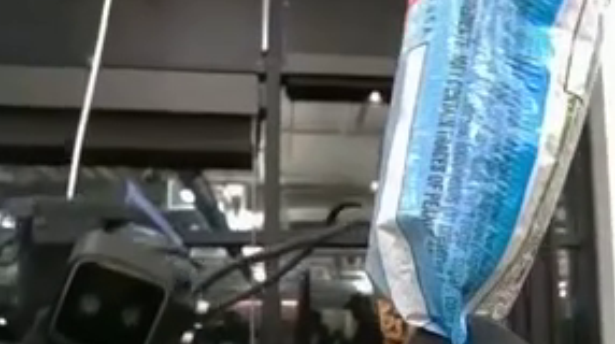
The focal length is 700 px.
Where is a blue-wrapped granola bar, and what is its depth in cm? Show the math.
Position in the image: (493, 89)
Edge pixels: (398, 70), (585, 111)
Size in the image = √((585 − 398)² + (111 − 70)²) = 191 px
Actual size ≈ 3.2 cm
Distance from the camera = focal length × actual size / size in the image = 700 × 3.2 / 191 = 11.7 cm
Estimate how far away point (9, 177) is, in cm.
265.7
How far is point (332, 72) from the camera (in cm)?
238.5
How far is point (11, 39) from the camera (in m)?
2.511
